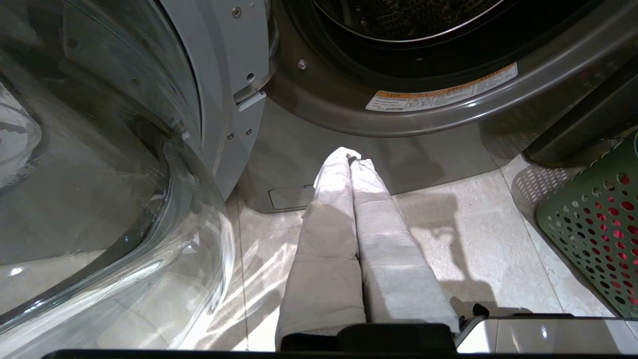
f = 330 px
the spot at pixel (260,225) z-depth: 75.6 centimeters
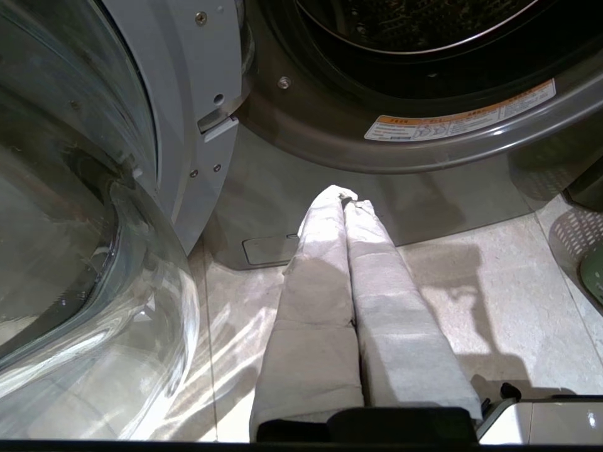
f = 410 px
the spot at pixel (125,95) z-depth: 24.4 centimeters
